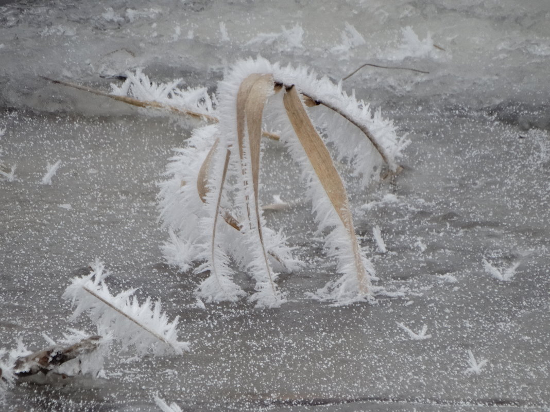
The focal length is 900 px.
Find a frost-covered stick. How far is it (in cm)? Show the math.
Location: (135, 101)
Edges: (40, 76), (217, 121)
Size in pixels = √((217 − 40)² + (121 − 76)²) = 183 px
Actual size ≈ 17.8 cm
Depth = focal length × actual size ÷ size in pixels = 900 × 17.8 ÷ 183 = 87.5 cm
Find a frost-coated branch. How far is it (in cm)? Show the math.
Location: (123, 314)
Edges: (72, 282), (183, 350)
Size in pixels = √((183 − 72)² + (350 − 282)²) = 130 px
Actual size ≈ 9.1 cm
Depth = focal length × actual size ÷ size in pixels = 900 × 9.1 ÷ 130 = 63.0 cm
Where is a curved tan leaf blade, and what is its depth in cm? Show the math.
Location: (253, 126)
Edges: (251, 74), (274, 296)
Size in pixels = √((274 − 251)² + (296 − 74)²) = 223 px
Actual size ≈ 15.6 cm
Depth = focal length × actual size ÷ size in pixels = 900 × 15.6 ÷ 223 = 63.0 cm
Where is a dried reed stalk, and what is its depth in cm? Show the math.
Location: (324, 174)
Edges: (289, 88), (366, 292)
Size in pixels = √((366 − 289)² + (292 − 88)²) = 218 px
Actual size ≈ 16.3 cm
Depth = focal length × actual size ÷ size in pixels = 900 × 16.3 ÷ 218 = 67.3 cm
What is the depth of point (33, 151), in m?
0.853
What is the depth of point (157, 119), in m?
0.887
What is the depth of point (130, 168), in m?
0.844
